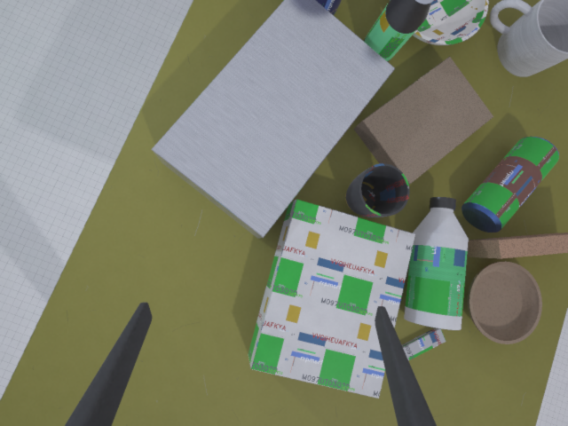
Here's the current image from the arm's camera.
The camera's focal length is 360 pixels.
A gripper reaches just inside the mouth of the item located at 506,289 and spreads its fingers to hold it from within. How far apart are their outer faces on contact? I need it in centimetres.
9.6
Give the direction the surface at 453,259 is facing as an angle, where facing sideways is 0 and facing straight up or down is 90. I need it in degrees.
90
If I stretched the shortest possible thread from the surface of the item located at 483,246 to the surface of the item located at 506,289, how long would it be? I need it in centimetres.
0.8
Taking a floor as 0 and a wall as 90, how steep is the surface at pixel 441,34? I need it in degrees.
36
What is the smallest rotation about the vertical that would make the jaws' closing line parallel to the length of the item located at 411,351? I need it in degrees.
24
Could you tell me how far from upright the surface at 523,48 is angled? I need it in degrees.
3
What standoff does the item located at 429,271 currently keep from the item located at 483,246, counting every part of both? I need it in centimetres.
2.1
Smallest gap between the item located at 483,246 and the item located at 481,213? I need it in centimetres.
0.8
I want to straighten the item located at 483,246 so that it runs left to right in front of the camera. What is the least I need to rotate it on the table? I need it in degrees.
4
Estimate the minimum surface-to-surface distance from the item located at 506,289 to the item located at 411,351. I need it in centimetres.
4.0
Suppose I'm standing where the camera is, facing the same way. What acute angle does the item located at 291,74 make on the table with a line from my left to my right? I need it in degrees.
52
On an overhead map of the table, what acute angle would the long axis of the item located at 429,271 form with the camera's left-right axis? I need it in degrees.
82
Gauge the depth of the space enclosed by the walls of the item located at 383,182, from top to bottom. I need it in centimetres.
7.0
